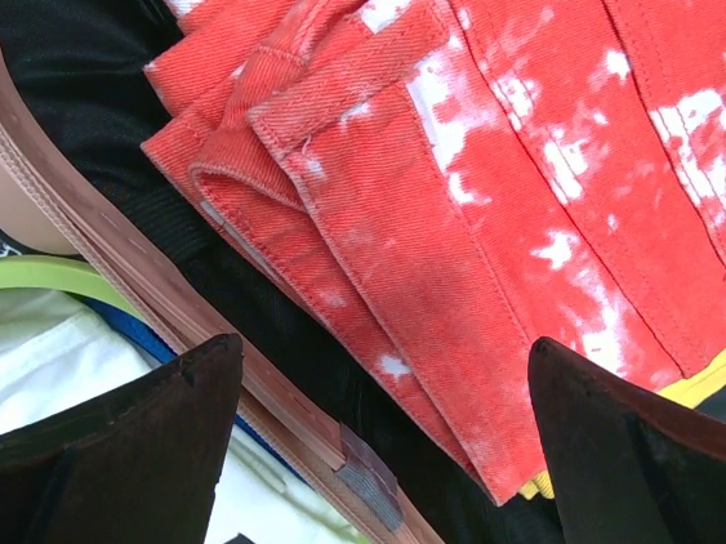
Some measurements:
Query: The spot at 586,142 — depth? No need to be exact. Write numbers in words.
Result: One hundred eighty millimetres.
Query: In three-dimensional space, how far apart are the spot at 570,0 and the spot at 586,142? No need to be exact. Write numbers in words.
Result: Forty-three millimetres.
Query: I'd like the distance from the camera to the spot at 433,228. No need to be exact. Write numbers in words.
Result: One hundred sixty-eight millimetres.
Query: So how far away from us is the spot at 633,106 in this picture? No need to be exact. Write numbers in words.
Result: One hundred eighty millimetres.
Query: Can you estimate how far the spot at 504,92 is from the spot at 521,179? No need to be exact. Write numbers in words.
Result: Twenty-eight millimetres.
Query: How far is the spot at 504,92 from me, looking through this camera? No need to be exact. Write numbers in words.
Result: One hundred sixty-six millimetres.
Query: Any idea how far the spot at 633,106 is from the spot at 241,244? No need to be exact. Write numbers in words.
Result: One hundred thirty-five millimetres.
